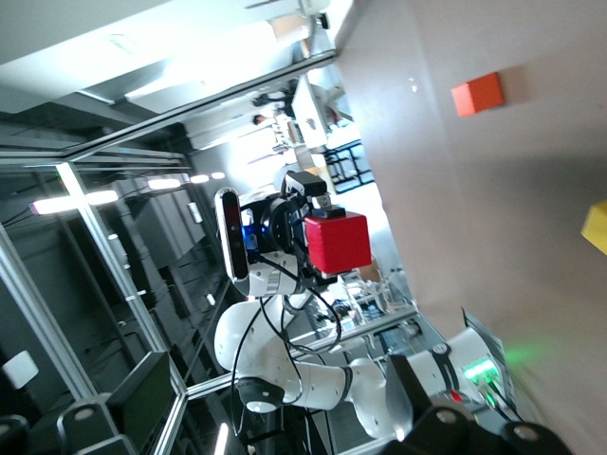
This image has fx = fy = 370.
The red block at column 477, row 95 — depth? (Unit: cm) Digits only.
56.0
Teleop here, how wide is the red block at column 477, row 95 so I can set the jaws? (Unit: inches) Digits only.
1.8
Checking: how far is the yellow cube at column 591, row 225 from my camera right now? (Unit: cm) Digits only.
41.4
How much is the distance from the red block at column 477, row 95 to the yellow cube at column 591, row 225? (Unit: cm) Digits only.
25.7
